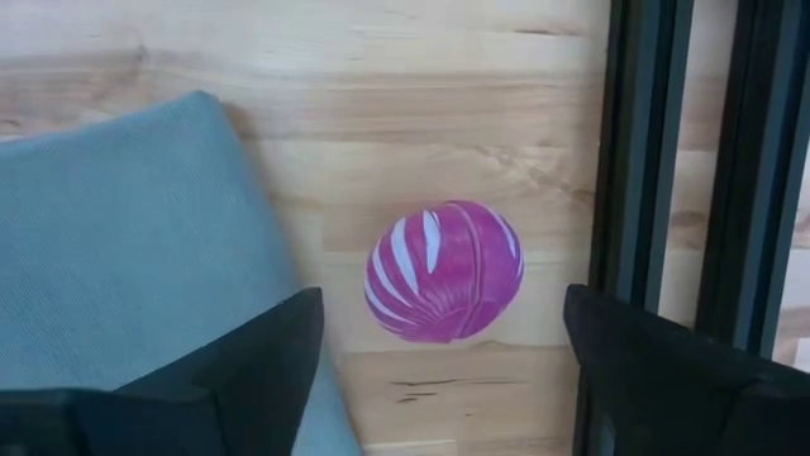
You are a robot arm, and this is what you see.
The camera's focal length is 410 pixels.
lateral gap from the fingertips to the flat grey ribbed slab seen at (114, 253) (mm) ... left by 107
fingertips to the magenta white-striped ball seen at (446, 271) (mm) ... 15
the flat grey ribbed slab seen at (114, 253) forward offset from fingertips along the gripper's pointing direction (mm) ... 27
